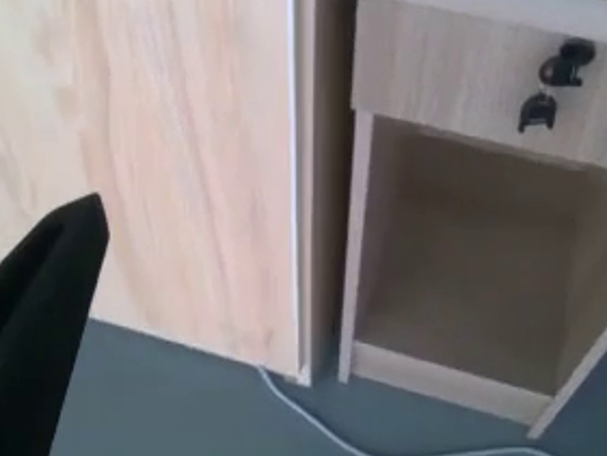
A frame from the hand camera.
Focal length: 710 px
Input: The spot at column 405, row 27 or the spot at column 264, row 433: which one is nearer the camera? Reply in plain English.
Output: Comparing how far the spot at column 405, row 27 and the spot at column 264, row 433 are from the camera, the nearer is the spot at column 405, row 27.
Input: What is the depth value of the spot at column 525, row 338? Reply in plain English.
Output: The depth of the spot at column 525, row 338 is 0.929 metres.
Input: Is the gap between the camera and the spot at column 221, row 331 smaller than 2 metres?
Output: Yes
